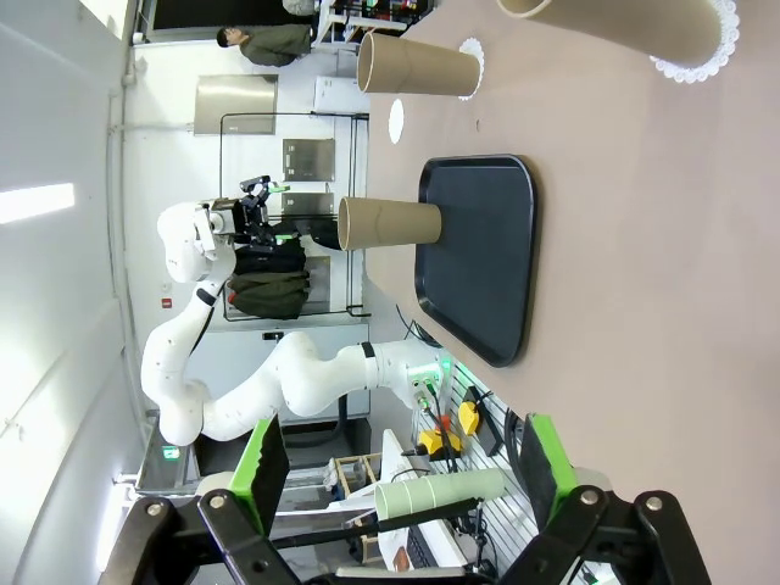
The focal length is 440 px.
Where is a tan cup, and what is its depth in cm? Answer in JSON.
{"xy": [394, 66], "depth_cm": 50.3}
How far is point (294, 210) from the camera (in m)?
4.25
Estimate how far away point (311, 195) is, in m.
4.26
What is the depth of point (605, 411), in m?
0.38
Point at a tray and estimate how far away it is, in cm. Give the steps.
Location: (472, 274)
Opposite edges: (470, 347), (480, 156)
Size in pixels = √((480 - 470)² + (347 - 156)²) = 191 px
Actual size ≈ 26.5 cm
Depth = focal length · actual size / size in pixels = 440 · 26.5 / 191 = 61.0 cm
